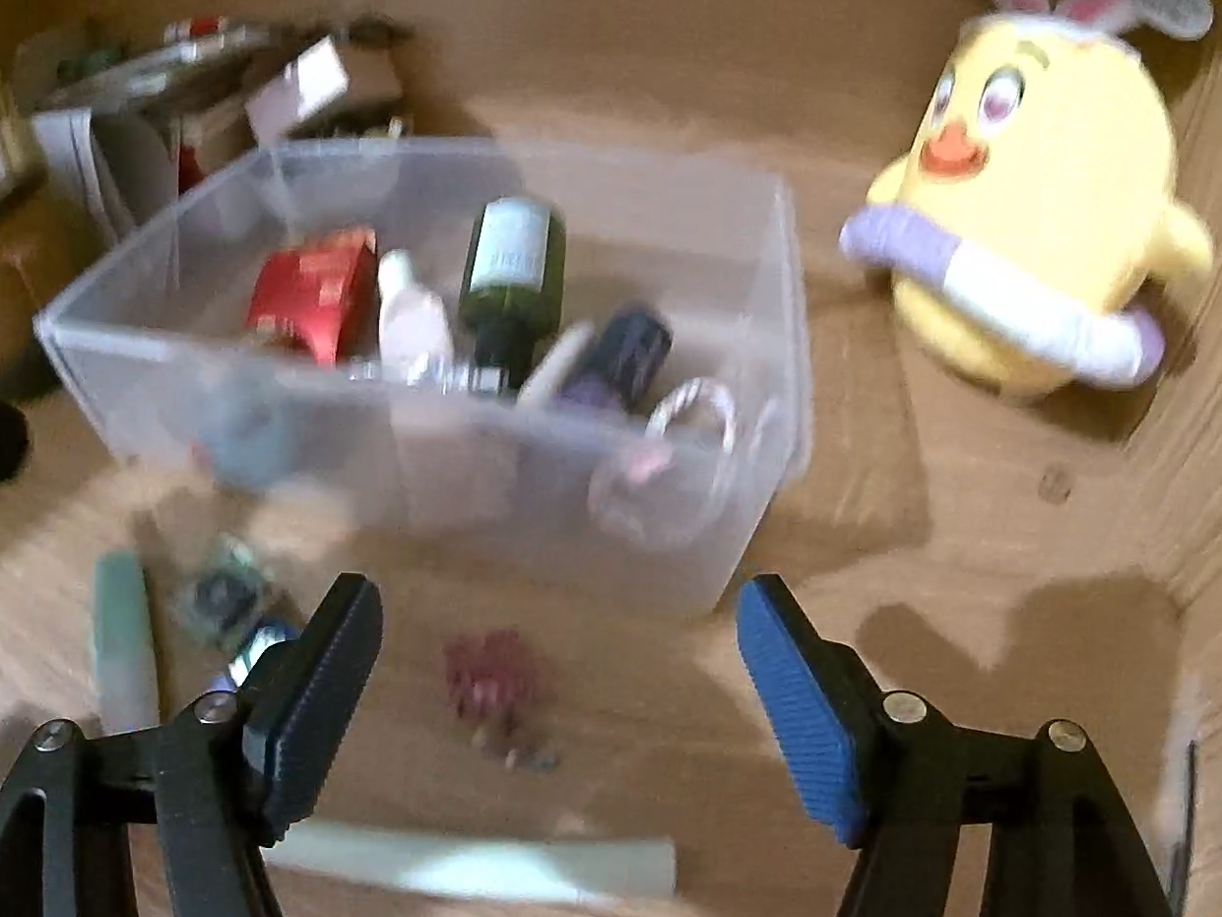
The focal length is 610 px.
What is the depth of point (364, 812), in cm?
13.2
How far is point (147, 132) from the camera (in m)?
0.258
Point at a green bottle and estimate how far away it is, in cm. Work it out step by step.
Location: (514, 278)
Endpoints: (463, 284), (561, 303)
Apparent span = sqrt((561 - 463)^2 + (303 - 284)^2) = 100 px
Physical span: about 3.8 cm
Depth = focal length * physical span / apparent span = 610 * 3.8 / 100 = 23.2 cm
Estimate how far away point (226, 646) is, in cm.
15.7
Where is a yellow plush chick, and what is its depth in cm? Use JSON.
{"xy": [1039, 158], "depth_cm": 15.5}
